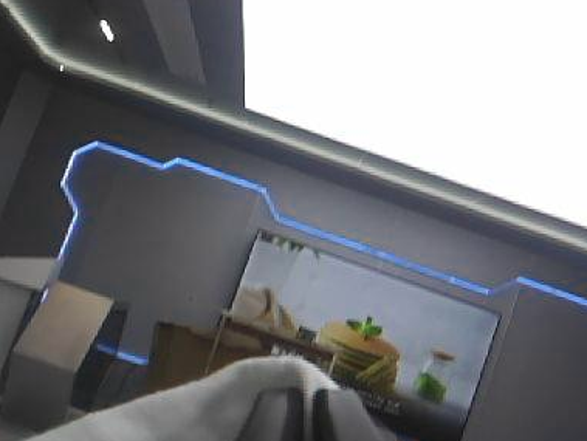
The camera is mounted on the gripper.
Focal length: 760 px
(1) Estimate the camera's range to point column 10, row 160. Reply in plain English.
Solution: Depth: 6.69 m.
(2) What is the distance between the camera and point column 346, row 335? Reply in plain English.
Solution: It's 6.31 m away.
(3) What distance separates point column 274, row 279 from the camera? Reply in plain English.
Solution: It's about 6.42 m away.
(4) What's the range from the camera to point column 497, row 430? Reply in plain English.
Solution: I'd say 6.27 m.
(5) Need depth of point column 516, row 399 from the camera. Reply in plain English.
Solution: Approximately 6.36 m.
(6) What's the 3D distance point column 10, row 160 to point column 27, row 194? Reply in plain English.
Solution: Just about 0.34 m.
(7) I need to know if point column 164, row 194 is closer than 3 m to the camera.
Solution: No.
